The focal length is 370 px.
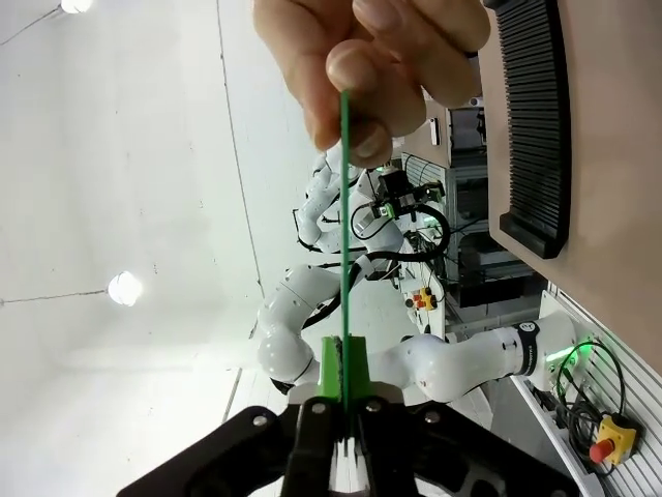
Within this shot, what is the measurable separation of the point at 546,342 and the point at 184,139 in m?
5.081

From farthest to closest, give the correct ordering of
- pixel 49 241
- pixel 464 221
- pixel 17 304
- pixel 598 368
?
pixel 49 241
pixel 17 304
pixel 464 221
pixel 598 368

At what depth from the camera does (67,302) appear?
484.5cm

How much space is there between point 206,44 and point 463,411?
535.2cm

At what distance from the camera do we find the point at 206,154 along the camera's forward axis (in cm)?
481.9

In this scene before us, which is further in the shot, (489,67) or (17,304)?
(17,304)

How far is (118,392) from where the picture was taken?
3.733 m

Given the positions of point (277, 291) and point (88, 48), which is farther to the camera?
point (88, 48)

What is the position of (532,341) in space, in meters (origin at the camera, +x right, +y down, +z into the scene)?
(0.437, 0.183, 0.721)

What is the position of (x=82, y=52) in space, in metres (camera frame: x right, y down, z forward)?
(-3.779, -3.095, 4.064)

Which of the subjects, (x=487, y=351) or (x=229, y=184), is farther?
(x=229, y=184)

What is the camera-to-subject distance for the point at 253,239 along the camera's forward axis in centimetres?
525.4

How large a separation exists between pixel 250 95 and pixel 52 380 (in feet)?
15.968

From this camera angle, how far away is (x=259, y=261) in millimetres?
5363

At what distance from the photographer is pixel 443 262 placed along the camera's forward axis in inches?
73.42

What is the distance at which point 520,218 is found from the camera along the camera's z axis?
0.643 m

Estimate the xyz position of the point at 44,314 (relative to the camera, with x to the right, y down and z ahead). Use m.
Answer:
(-4.330, 0.849, 4.358)

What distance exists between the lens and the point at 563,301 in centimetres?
77.2

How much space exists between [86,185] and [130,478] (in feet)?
13.816

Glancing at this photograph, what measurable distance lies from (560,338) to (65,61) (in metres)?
6.523

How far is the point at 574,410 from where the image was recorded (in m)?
0.671

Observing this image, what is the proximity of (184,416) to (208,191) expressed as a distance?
3037 millimetres

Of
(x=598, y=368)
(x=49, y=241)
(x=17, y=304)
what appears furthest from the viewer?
(x=49, y=241)
